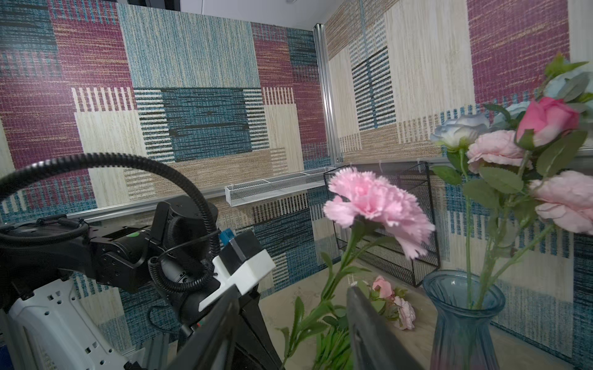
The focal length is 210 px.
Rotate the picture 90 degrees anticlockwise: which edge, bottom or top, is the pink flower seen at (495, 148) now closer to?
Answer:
Top
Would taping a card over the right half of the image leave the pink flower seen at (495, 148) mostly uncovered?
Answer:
No
